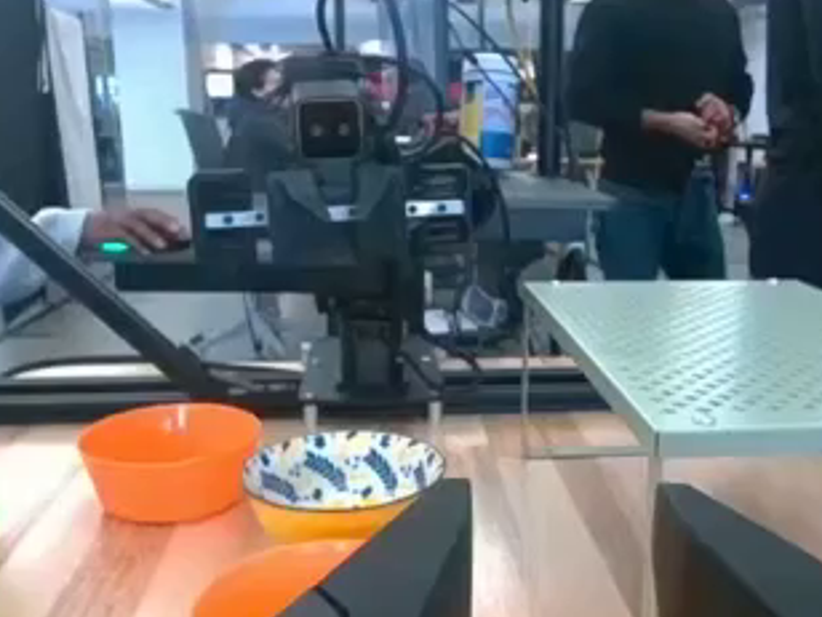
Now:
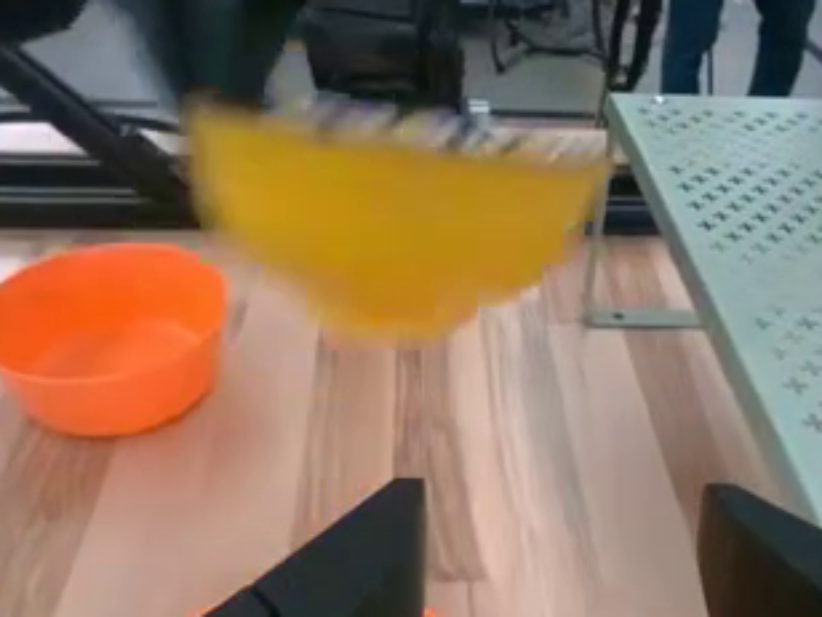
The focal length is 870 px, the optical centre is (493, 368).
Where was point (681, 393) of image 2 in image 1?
[598, 490]
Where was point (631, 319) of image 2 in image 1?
[559, 452]
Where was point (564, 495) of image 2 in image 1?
[510, 542]
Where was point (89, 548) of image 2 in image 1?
[158, 580]
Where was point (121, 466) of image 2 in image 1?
[178, 539]
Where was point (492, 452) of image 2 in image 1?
hidden
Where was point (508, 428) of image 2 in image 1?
hidden
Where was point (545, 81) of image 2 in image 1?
hidden
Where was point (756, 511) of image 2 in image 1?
on the gripper
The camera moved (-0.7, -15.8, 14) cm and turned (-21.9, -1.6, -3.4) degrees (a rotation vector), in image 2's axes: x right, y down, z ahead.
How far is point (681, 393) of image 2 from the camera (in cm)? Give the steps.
In image 1: (598, 490)
Lens distortion: small
With the camera's turn undone = (598, 490) rotated by (21.9, 1.6, 3.4) degrees = (628, 159)
Disparity in y = 159 - 393 = -234 px
Pixels from centre = 159 - 368 = -209 px
Depth = (focal length × move down - pixels from centre × move ahead) / disparity = (870 × (-15.8) - (-209) × 14) / (-234) = (-13746 - (-2926)) / (-234) = -10820 / (-234) = 46.2 cm
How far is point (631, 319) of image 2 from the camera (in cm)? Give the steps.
In image 1: (559, 452)
Lens distortion: small
With the camera's turn undone = (559, 452) rotated by (21.9, 1.6, 3.4) degrees = (592, 117)
Disparity in y = 117 - 319 = -202 px
Pixels from centre = 117 - 368 = -251 px
Depth = (focal length × move down - pixels from centre × move ahead) / disparity = (870 × (-15.8) - (-251) × 14) / (-202) = (-13746 - (-3514)) / (-202) = -10232 / (-202) = 50.7 cm
